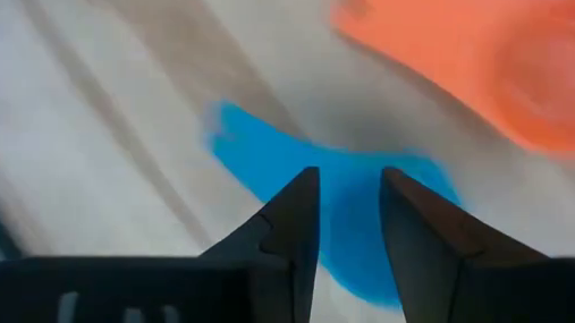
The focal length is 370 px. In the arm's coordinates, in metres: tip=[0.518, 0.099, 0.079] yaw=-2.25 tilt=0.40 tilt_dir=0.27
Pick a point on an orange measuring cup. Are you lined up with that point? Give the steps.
Orange measuring cup: at (563, 68)
Going straight down, the gripper lands at: (391, 141)
Offset right in the picture ≈ 0.070 m
Offset up in the picture ≈ 0.035 m
Picture right, in the arm's axes = (cos(yaw), sin(yaw)) = (cos(-2.25), sin(-2.25)) = (-0.628, -0.778)
Picture up, in the arm's axes = (-sin(yaw), cos(yaw)) = (0.778, -0.628)
Move = offset right * picture right + offset up * picture up = 0.070 * (-0.628, -0.778) + 0.035 * (0.778, -0.628) = (-0.017, -0.076) m
Target = tip + move = (0.518, 0.099) + (-0.017, -0.076) = (0.501, 0.023) m
Length of the move = sqrt((-0.017)^2 + (-0.076)^2) = 0.078 m
Lined up (within 0.02 m)? 0.078 >= 0.02, so no
